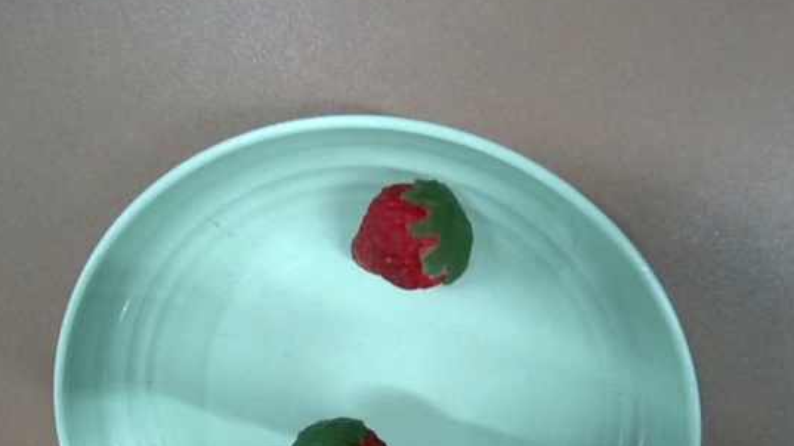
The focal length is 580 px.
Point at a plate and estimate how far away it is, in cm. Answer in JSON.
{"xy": [226, 327], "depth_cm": 19.4}
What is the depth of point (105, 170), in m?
0.19
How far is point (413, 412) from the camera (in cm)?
19.5
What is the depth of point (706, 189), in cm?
17.0
